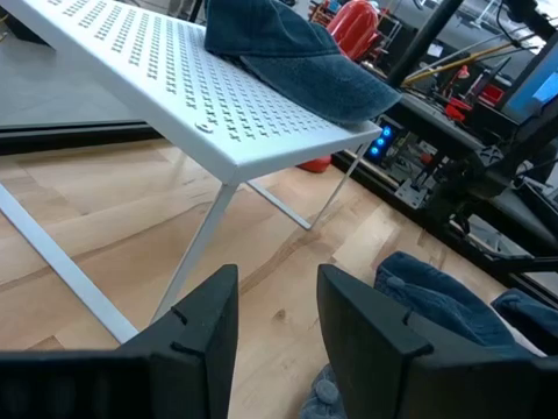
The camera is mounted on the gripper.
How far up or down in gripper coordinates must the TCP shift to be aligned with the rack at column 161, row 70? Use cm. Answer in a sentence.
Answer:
Go 5.9 centimetres up.
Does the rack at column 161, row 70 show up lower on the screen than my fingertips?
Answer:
No.
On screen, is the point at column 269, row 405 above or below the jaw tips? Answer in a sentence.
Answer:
In the image, the point at column 269, row 405 is below the jaw tips.
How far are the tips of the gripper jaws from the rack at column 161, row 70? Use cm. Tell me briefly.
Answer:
16.2 centimetres, roughly.
